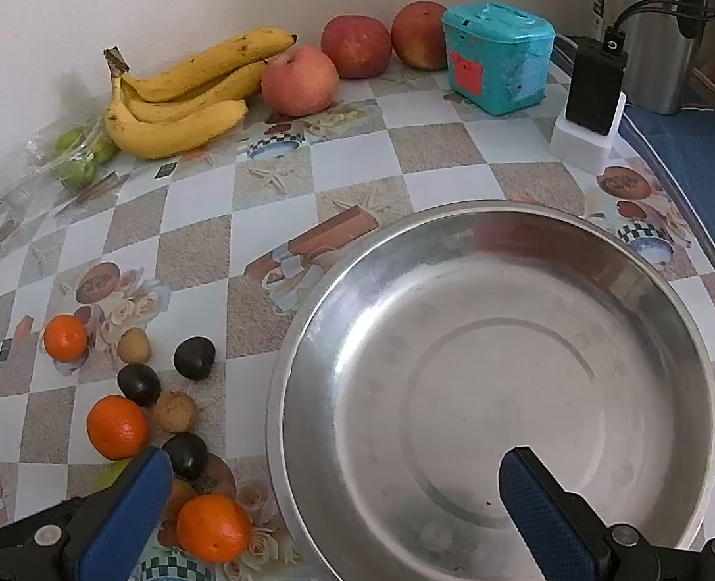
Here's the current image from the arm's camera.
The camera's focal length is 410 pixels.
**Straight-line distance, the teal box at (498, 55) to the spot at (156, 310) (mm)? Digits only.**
328

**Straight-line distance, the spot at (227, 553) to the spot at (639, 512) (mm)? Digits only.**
210

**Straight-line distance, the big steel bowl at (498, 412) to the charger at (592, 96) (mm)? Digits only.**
233

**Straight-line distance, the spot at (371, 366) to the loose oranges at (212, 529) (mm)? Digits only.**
119

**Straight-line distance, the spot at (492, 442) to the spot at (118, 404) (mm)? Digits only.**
209

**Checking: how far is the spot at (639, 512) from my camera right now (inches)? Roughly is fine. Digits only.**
6

